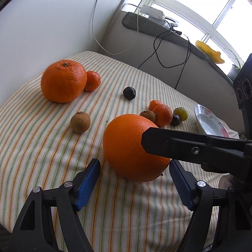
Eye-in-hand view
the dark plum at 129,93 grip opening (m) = 0.026
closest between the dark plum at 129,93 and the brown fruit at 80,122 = brown fruit
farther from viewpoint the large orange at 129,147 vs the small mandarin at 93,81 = small mandarin
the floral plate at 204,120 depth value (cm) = 31.1
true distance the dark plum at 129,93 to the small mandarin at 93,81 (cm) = 7.1
